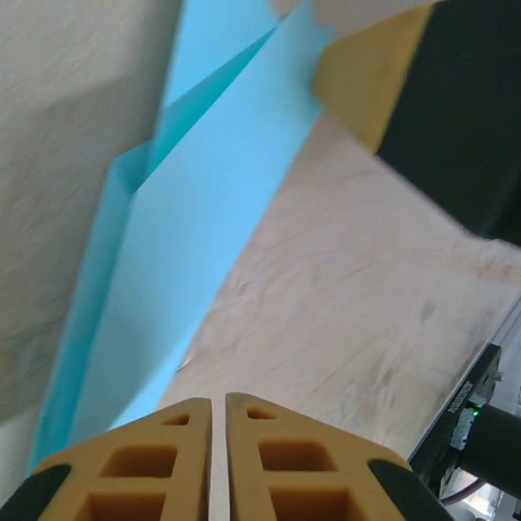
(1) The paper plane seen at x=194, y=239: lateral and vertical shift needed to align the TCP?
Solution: Move the gripper 0.6 cm to the left and 2.4 cm up.
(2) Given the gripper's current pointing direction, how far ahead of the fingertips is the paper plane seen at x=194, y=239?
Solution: That'd be 4.0 cm.
